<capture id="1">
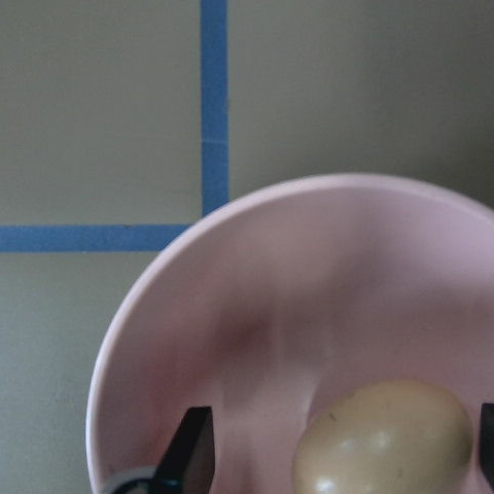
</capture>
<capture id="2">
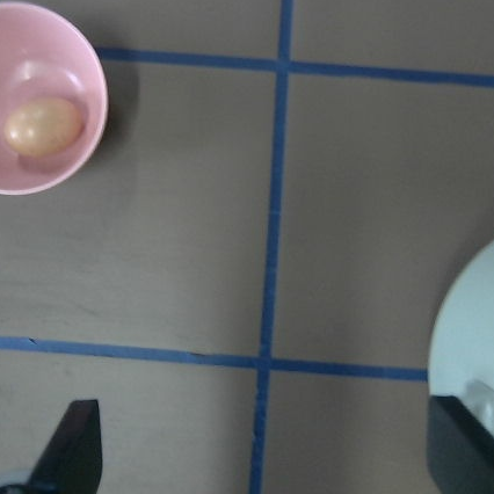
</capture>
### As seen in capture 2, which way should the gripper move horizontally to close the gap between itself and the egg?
Left.

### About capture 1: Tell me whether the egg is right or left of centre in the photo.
Right.

